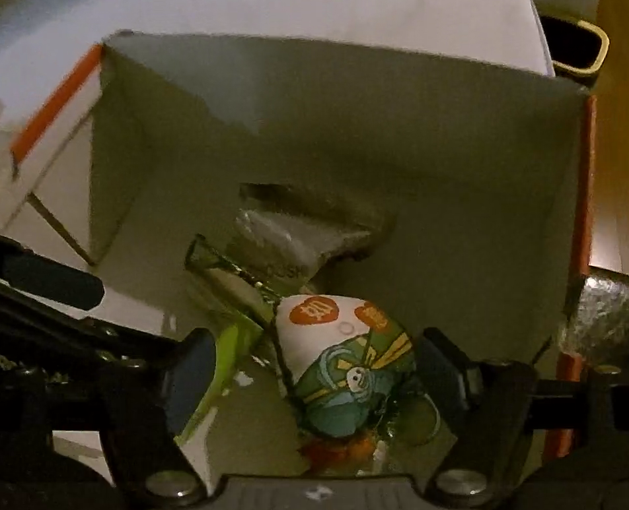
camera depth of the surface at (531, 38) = 35.9 centimeters
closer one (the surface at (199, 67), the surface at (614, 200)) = the surface at (199, 67)
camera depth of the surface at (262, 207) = 25.9 centimeters
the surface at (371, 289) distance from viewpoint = 26.6 centimeters
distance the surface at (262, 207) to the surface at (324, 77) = 7.5 centimeters
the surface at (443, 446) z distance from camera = 22.0 centimeters
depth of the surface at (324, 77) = 23.5 centimeters
